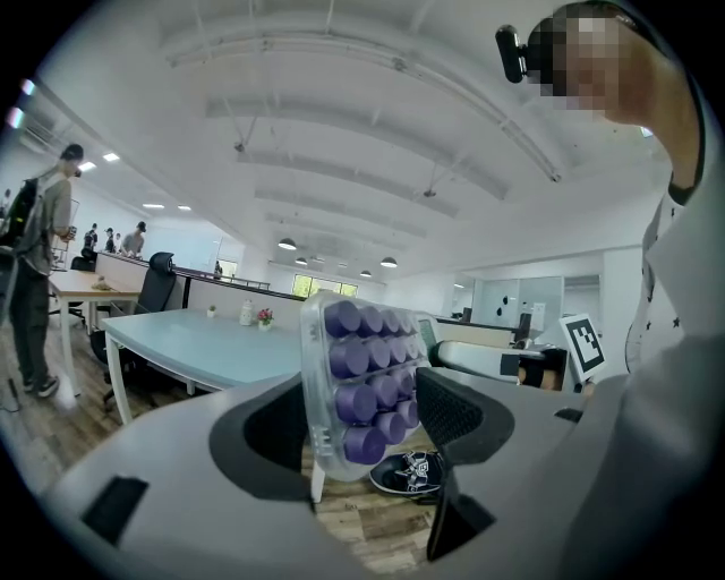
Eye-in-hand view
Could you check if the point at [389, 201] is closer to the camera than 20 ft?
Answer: yes
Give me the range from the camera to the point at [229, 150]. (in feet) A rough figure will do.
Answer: 8 ft
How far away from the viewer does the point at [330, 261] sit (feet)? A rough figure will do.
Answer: 22 ft
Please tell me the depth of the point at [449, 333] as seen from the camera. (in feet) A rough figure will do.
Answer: 5 ft
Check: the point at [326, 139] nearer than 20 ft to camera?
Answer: yes
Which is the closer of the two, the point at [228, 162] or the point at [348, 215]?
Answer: the point at [228, 162]
